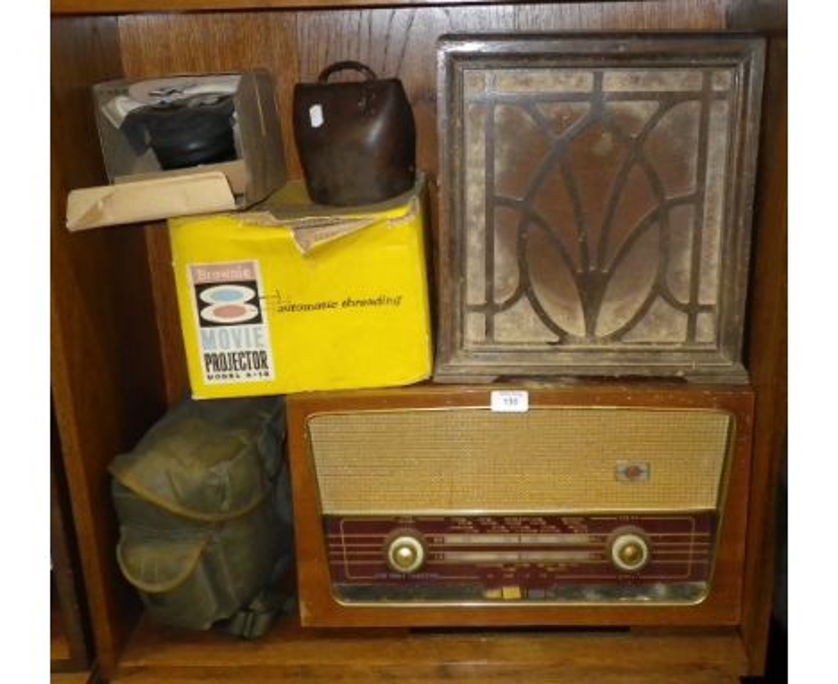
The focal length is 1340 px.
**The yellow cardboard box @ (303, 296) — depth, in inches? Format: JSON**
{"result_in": 59.5}

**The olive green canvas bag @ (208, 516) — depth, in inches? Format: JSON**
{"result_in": 60.6}

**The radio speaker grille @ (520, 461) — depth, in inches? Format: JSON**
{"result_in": 60.7}

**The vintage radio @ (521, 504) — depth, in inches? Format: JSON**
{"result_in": 61.2}

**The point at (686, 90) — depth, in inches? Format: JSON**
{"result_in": 57.6}

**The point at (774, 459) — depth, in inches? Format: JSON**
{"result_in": 58.7}

